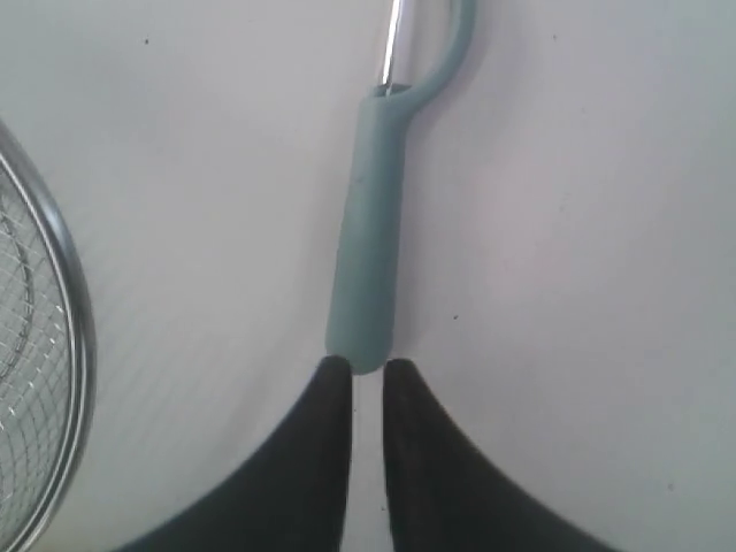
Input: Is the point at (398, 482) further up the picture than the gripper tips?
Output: no
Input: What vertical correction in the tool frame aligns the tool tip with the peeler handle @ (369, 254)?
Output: up: 3 millimetres
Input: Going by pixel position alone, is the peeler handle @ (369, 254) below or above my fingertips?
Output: above
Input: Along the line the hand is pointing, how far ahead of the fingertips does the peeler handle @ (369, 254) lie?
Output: 80 millimetres
